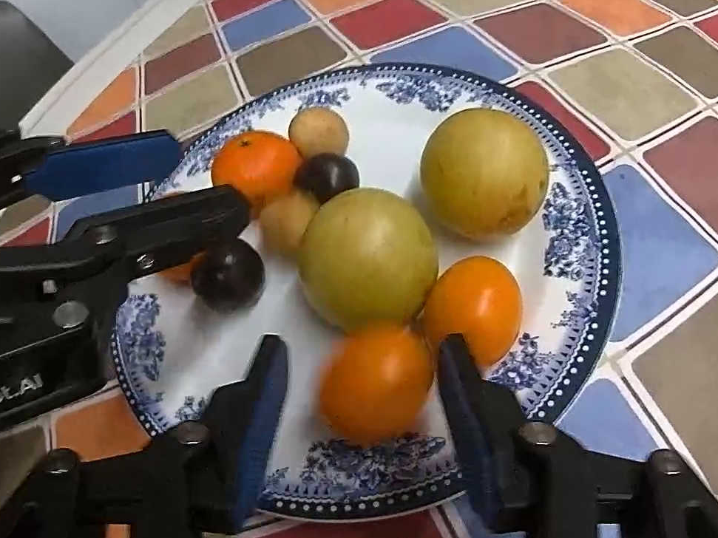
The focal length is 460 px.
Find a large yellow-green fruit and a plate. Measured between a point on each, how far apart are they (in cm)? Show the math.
Large yellow-green fruit: pixel (365, 253), depth ~ 13.8 cm
Plate: pixel (172, 347), depth ~ 16.7 cm
Difference across the image ~ 8.7 cm
Depth difference = 16.7 - 13.8 = 2.9 cm
Distance = sqrt(difference across the image**2 + depth difference**2) = sqrt(8.7**2 + 2.9**2) = 9.2 cm
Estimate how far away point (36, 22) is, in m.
0.705
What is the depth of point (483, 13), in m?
0.285
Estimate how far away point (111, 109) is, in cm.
31.8
